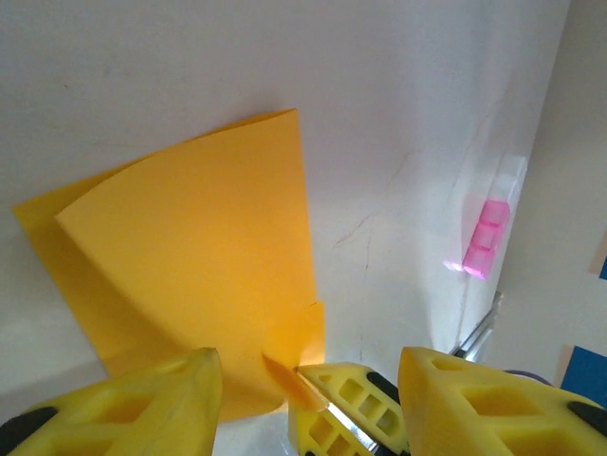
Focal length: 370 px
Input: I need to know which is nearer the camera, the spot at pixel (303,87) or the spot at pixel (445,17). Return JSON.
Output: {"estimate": "spot at pixel (303,87)"}
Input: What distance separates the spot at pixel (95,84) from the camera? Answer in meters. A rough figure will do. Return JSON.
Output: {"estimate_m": 0.10}
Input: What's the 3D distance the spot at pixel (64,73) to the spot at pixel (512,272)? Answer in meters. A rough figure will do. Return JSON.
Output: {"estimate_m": 0.72}
